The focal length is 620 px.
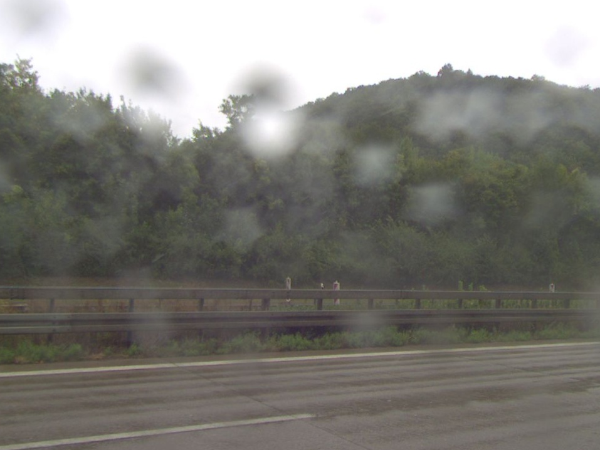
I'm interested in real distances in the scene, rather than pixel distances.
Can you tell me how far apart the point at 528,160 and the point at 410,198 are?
15181mm

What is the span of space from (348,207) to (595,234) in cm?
2744

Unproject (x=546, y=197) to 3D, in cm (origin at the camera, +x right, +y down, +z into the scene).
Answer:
(2202, -230, 5617)

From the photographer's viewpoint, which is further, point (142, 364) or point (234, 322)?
point (234, 322)

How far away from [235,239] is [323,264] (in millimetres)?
7181

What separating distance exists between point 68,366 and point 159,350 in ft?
5.13

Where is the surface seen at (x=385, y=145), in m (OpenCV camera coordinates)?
(7.24, -6.48, 53.54)

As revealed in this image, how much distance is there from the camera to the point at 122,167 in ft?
125

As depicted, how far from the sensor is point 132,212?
35.1 metres

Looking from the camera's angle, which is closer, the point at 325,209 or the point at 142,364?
the point at 142,364

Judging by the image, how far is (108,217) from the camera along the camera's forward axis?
35.0 m

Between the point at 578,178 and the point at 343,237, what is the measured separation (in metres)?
28.1

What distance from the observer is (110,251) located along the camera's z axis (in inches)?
1327

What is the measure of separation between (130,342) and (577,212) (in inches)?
2169

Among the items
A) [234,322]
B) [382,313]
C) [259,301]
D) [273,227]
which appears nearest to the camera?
[234,322]

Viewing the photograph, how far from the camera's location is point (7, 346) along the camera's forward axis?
964 centimetres

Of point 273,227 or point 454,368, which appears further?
point 273,227

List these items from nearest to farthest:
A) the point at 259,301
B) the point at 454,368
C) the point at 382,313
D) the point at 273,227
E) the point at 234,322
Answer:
1. the point at 454,368
2. the point at 234,322
3. the point at 259,301
4. the point at 382,313
5. the point at 273,227

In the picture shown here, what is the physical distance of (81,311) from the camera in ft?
35.2

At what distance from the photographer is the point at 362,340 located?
1264 cm

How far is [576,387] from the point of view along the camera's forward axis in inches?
330

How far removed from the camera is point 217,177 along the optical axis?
4118 cm

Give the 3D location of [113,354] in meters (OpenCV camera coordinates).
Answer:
(-3.08, 2.05, 9.97)
